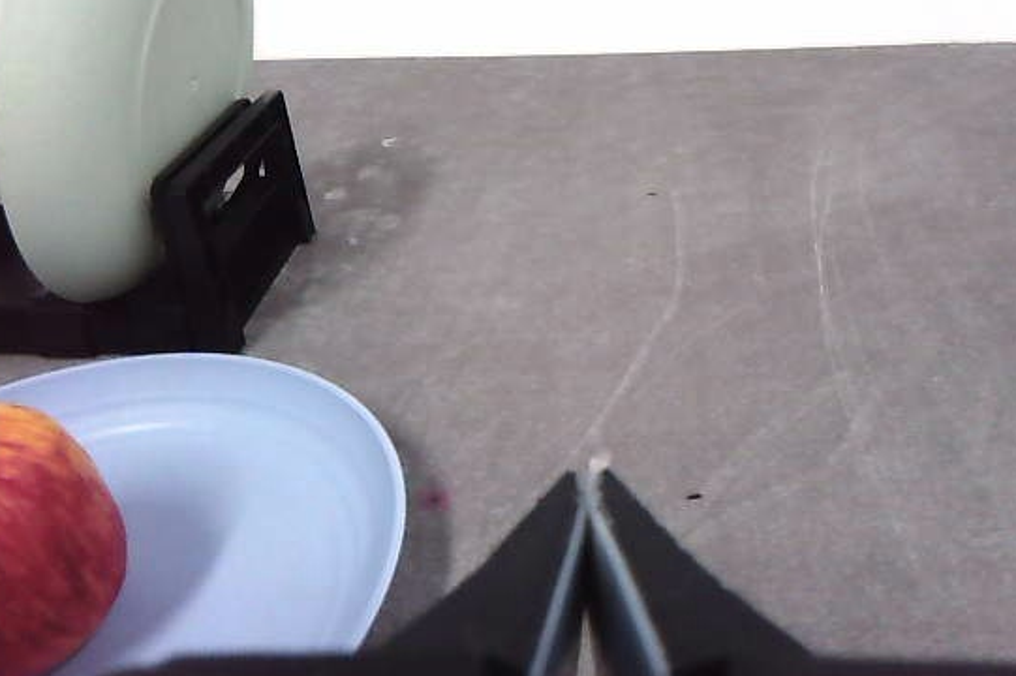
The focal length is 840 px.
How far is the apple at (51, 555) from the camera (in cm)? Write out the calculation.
Actual size ~ 6.5 cm
Opposite edges: (51, 417), (51, 669)
Size in pixels = 669 - 417 = 252 px
Depth = focal length * actual size / size in pixels = 840 * 6.5 / 252 = 21.7 cm
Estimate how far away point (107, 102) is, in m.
0.29
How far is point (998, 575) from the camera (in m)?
0.26
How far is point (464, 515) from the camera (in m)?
0.28
